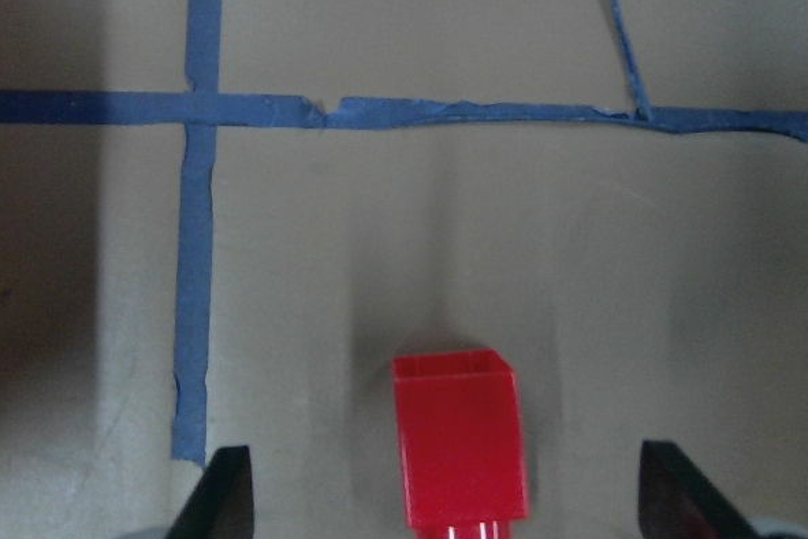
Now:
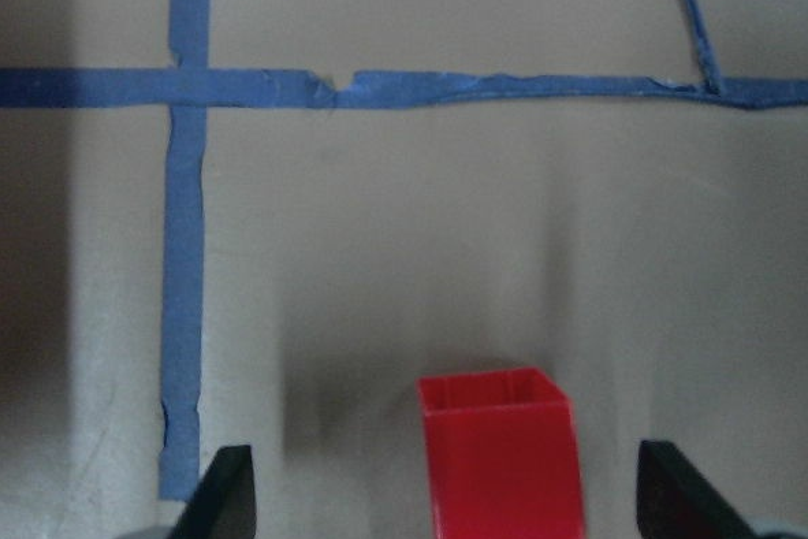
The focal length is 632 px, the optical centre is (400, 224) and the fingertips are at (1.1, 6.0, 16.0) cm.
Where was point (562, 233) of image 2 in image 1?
[515, 236]
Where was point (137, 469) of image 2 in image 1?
[153, 433]
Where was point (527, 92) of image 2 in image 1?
[486, 117]
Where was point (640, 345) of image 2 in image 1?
[581, 331]
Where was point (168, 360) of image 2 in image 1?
[181, 339]
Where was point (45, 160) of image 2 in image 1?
[79, 169]
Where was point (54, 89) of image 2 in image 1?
[87, 109]
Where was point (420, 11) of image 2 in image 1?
[397, 48]
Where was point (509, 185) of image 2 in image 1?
[470, 195]
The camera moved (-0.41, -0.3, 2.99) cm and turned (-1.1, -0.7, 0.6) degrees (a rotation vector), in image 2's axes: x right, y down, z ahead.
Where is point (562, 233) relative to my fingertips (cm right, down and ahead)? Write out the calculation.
In image 1: (515, 236)
Lens distortion: small
With the camera's turn undone = (515, 236) rotated by (1.1, 0.7, -0.6) degrees = (523, 223)
Parallax in x = 523 - 562 = -39 px
Pixels from centre = 523 - 400 = 123 px
Depth = (focal length * move right - pixels from centre * move ahead) / parallax = (632 * (-0.41) - 123 * 2.99) / (-39) = (-259.12 - 367.77) / (-39) = -626.89 / (-39) = 16.1 cm
Right of the camera = (x - centre x) * depth / focal length = (562 - 400) * 16.1 / 632 = 4.1 cm
Down from the camera = (y - centre y) * depth / focal length = (233 - 224) * 16.1 / 632 = 0.2 cm
Offset = (right, down, depth) - fingertips = (4.1, 0.2, 16.1) - (1.1, 6.0, 16.0) = (3.0, -5.8, 0.1) cm
Between the fingers? no
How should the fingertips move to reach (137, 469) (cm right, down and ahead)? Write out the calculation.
In image 1: (153, 433)
Lens distortion: small
With the camera's turn undone = (153, 433) rotated by (1.1, 0.7, -0.6) degrees = (165, 421)
Parallax in y = 421 - 469 = -48 px
Pixels from centre = 421 - 224 = 197 px
Depth = (focal length * move down - pixels from centre * move ahead) / parallax = (632 * (-0.3) - 197 * 2.99) / (-48) = (-189.6 - 589.03) / (-48) = -778.63 / (-48) = 16.2 cm
Right of the camera = (x - centre x) * depth / focal length = (137 - 400) * 16.2 / 632 = -6.7 cm
Down from the camera = (y - centre y) * depth / focal length = (469 - 224) * 16.2 / 632 = 6.3 cm
Offset = (right, down, depth) - fingertips = (-6.7, 6.3, 16.2) - (1.1, 6.0, 16.0) = (-7.8, 0.3, 0.2) cm
Between the fingers? no
